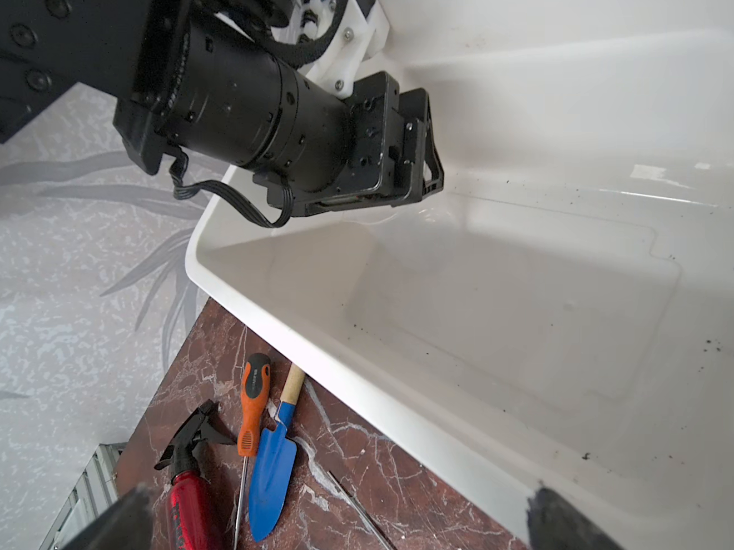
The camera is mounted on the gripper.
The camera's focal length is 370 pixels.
<question>does point (77,11) sit closer to the lens than point (248,448) does
(yes/no)</question>
<answer>Yes.</answer>
<question>Please compare point (591,239) and point (92,428) and say which is nearer to the camera.</question>
<answer>point (591,239)</answer>
<question>How far is point (591,239) away from point (77,11) (cm)? Number only.</question>
<answer>32.3</answer>
<question>distance from point (394,466) to point (92,428) (cm)? Number only.</question>
<answer>51.6</answer>
